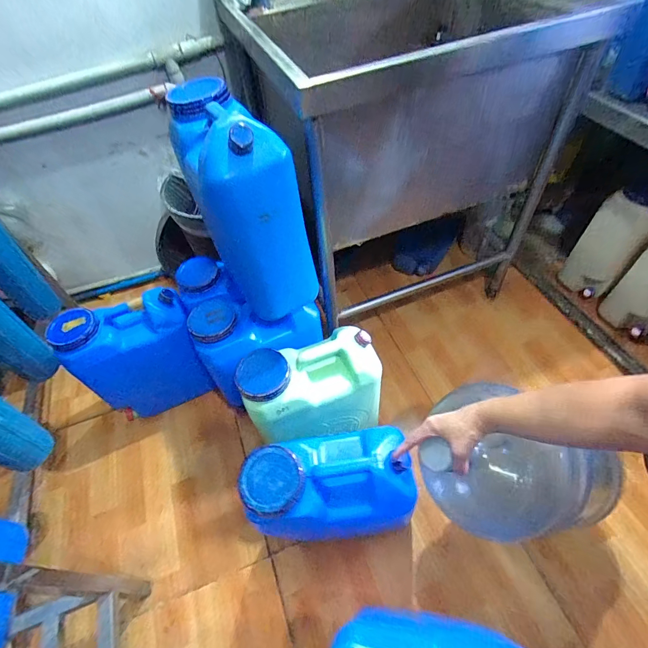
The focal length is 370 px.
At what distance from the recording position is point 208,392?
124.5 centimetres

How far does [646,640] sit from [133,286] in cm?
199.3

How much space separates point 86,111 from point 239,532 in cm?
136.0

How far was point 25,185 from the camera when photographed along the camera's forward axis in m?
1.267

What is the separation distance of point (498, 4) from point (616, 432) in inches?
44.41

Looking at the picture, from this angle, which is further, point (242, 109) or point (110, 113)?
point (110, 113)

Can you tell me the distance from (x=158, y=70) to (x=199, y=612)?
1.519m

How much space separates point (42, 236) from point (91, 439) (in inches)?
31.02

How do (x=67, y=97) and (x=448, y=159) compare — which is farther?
(x=67, y=97)

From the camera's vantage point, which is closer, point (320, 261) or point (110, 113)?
point (320, 261)

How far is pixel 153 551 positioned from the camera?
1.013 metres

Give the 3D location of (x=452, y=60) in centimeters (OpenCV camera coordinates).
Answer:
(23.0, -47.1, 66.4)

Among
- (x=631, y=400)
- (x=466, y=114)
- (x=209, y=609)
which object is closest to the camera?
(x=631, y=400)

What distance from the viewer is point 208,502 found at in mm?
1077

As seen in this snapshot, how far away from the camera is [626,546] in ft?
3.156

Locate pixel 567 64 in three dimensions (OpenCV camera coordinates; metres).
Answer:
(0.546, -0.581, 0.830)

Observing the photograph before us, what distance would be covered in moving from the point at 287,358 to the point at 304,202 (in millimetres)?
364

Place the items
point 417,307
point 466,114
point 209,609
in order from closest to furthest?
point 466,114 → point 209,609 → point 417,307

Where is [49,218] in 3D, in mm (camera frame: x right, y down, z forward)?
(-1022, -393, 1380)

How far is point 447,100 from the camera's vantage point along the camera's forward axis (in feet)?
2.519

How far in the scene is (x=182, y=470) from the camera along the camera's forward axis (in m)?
1.140

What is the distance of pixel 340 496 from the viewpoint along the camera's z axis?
2.248 ft

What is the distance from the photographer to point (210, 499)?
3.552 feet
